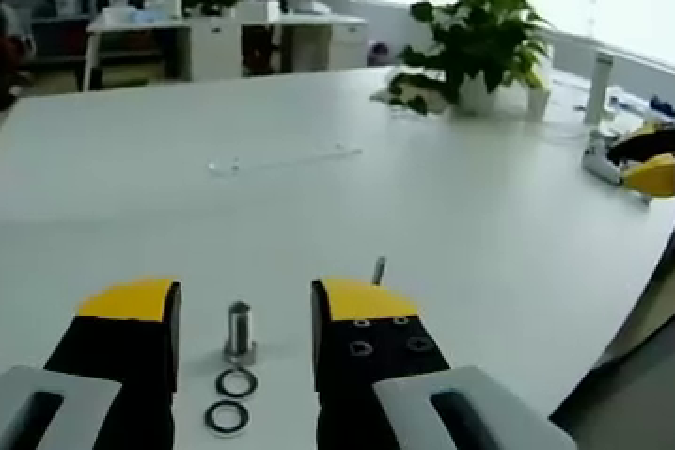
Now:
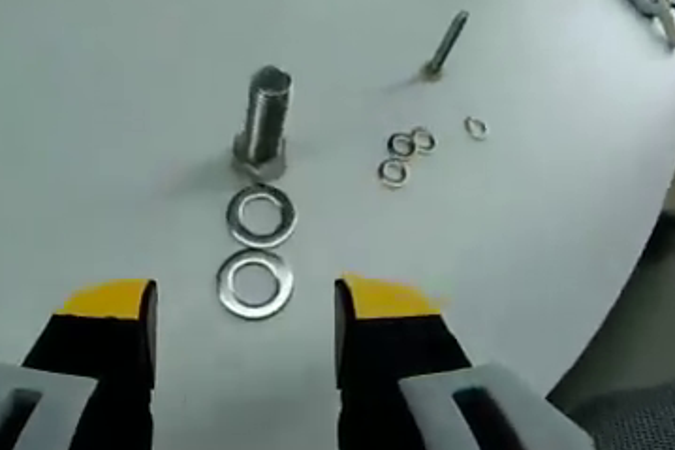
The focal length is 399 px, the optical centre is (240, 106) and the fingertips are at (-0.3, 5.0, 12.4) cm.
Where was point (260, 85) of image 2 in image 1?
[233, 311]
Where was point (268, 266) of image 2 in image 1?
[238, 411]
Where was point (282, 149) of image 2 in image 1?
[253, 348]
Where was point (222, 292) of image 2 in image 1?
[207, 423]
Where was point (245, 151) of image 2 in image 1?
[229, 349]
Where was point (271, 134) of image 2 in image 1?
[242, 338]
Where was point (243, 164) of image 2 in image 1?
[228, 356]
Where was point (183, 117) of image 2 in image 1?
[194, 329]
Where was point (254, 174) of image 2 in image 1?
[234, 361]
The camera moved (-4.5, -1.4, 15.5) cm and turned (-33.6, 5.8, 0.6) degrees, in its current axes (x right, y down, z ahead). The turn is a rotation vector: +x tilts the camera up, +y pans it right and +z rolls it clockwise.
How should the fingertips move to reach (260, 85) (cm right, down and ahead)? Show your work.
Same point in image 1: (233, 311)
Lens distortion: noticeable, but triangulation still works here
Corrected for the turn = (233, 311) rotated by (33.6, -5.8, -0.6) degrees = (195, 62)
Disparity in x = 195 − 260 = -65 px
Pixels from centre = 195 − 240 = -45 px
Depth = (focal length × move right − pixels from centre × move ahead) ÷ disparity = (399 × (-4.5) − (-45) × 15.5) ÷ (-65) = (-1795.5 − (-697.5)) ÷ (-65) = -1098 ÷ (-65) = 16.9 cm
Right of the camera = (x − centre x) × depth ÷ focal length = (260 − 240) × 16.9 ÷ 399 = 0.8 cm
Down from the camera = (y − centre y) × depth ÷ focal length = (85 − 106) × 16.9 ÷ 399 = -0.9 cm
From the fingertips = (right, down, depth) − fingertips = (0.8, -0.9, 16.9) − (-0.3, 5.0, 12.4) = (1.1, -5.9, 4.5) cm
Would closing now pinch that exact spot? no
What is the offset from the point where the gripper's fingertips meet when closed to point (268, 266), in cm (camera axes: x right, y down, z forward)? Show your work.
Same point in image 1: (238, 411)
Lens distortion: too large to triangulate
Depth ≈ 18.5 cm
Right of the camera ≈ 1.4 cm
Down from the camera ≈ 7.8 cm
From the fingertips = (right, down, depth) − fingertips = (1.4, 7.8, 18.5) − (-0.3, 5.0, 12.4) = (1.7, 2.8, 6.1) cm
Would closing now pinch that exact spot? no
